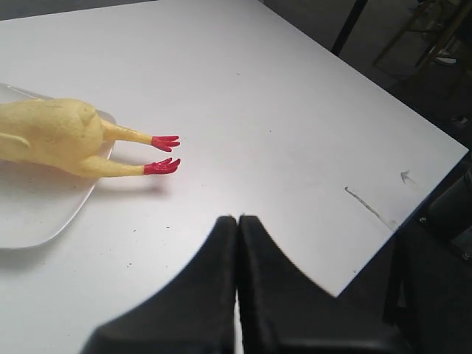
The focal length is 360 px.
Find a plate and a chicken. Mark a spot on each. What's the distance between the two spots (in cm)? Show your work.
Plate: at (41, 197), depth ~ 39.0 cm
Chicken: at (60, 133), depth ~ 36.3 cm
Difference in the image plane ~ 7.4 cm
Depth difference = 39.0 - 36.3 = 2.7 cm
Total distance = sqrt(difference in the image plane**2 + depth difference**2) = sqrt(7.4**2 + 2.7**2) = 7.9 cm
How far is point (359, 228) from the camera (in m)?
0.519
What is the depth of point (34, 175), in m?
0.404
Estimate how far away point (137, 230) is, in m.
0.424
